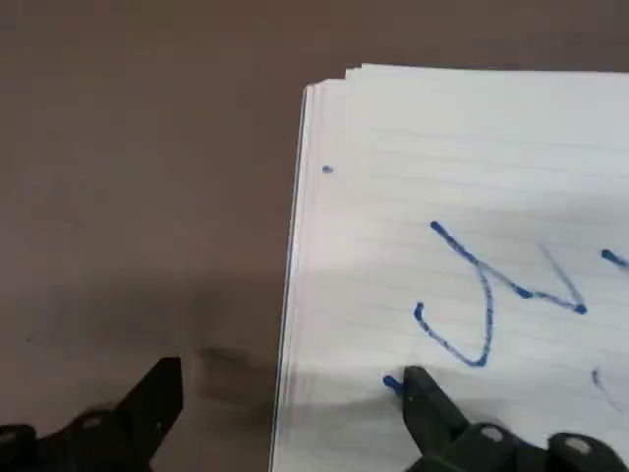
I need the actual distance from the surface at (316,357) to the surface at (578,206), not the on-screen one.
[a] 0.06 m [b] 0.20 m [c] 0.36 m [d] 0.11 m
d
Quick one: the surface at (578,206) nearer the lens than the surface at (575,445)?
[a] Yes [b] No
b
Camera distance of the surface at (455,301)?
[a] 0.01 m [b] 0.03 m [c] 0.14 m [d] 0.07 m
c
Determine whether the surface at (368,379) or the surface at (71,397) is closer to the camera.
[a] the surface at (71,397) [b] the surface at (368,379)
b
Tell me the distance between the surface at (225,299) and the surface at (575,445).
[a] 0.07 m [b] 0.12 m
b
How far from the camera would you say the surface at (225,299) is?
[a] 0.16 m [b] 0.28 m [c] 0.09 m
a
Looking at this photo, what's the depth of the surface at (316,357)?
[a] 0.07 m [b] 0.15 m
b
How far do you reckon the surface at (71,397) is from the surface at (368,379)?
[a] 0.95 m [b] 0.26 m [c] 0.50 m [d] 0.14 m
d
